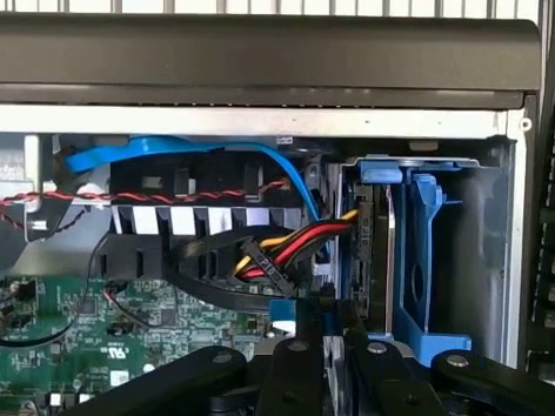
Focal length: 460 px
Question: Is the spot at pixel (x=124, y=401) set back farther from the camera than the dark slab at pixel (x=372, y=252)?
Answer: No

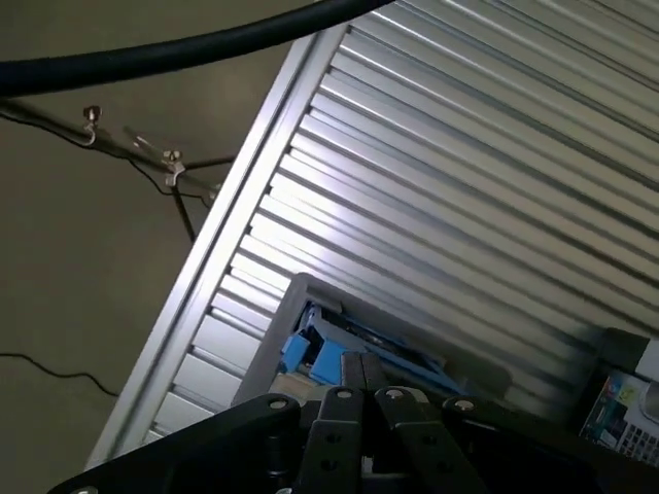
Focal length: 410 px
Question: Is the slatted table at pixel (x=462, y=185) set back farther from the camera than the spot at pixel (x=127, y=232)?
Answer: No

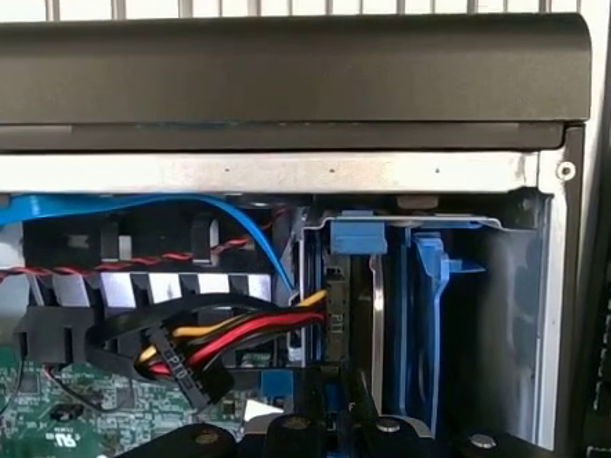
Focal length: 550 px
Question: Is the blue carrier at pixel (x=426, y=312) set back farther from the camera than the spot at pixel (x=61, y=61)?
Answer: Yes

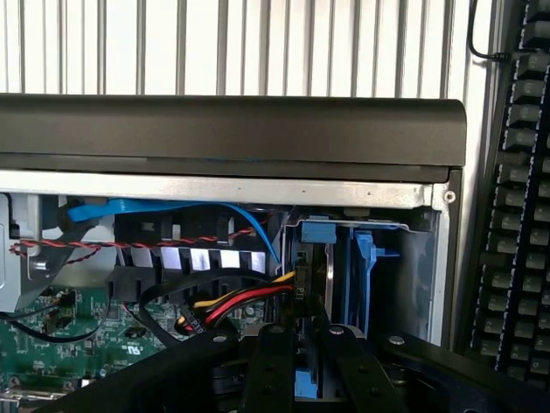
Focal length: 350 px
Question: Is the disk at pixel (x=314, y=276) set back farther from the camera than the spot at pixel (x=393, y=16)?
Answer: No

